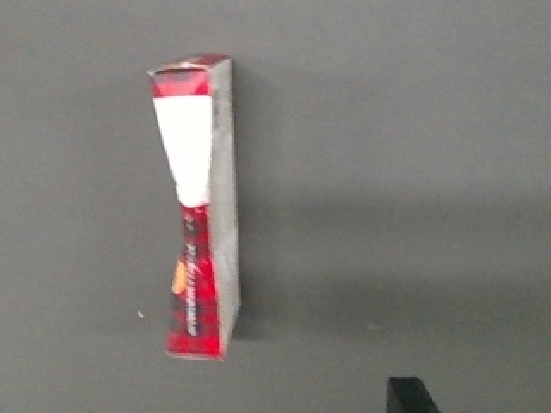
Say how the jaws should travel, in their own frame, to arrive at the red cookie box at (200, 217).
1.1 cm to the left; 2.8 cm down; 29.4 cm forward.
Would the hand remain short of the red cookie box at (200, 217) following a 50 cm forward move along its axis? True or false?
False.
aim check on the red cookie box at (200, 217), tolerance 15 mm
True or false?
False.
